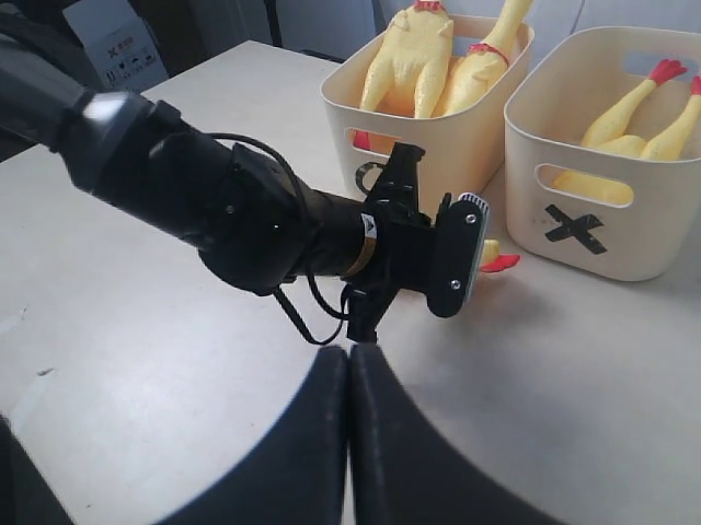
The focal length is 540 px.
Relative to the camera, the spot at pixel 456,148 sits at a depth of 53 cm.
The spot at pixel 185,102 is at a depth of 94 cm.
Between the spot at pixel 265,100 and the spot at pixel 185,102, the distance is 15 cm.
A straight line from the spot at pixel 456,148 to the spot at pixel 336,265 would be 24 cm long.
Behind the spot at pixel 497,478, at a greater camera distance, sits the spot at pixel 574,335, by 8 cm.
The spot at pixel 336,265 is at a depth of 34 cm.
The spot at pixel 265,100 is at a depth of 90 cm.
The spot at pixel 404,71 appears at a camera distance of 62 cm.
